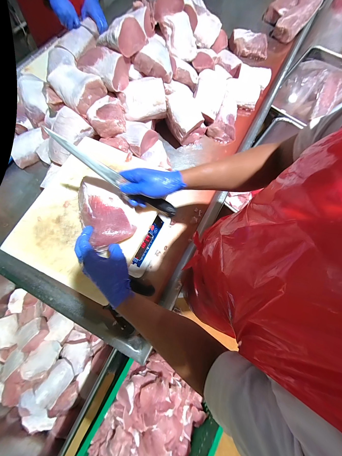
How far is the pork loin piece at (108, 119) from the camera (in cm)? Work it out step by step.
Edge pixels: (106, 95), (106, 138)
Physical span: about 15.0 cm
Span in pixels = 138 - 95 = 43 px
Focal length: about 170 px
Depth = focal length * physical span / span in pixels = 170 * 15.0 / 43 = 59.3 cm
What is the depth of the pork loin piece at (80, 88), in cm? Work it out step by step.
Edge pixels: (55, 68), (93, 103)
Physical span: about 17.6 cm
Span in pixels = sqrt((93 - 55)^2 + (103 - 68)^2) = 52 px
Depth = focal length * physical span / span in pixels = 170 * 17.6 / 52 = 57.5 cm
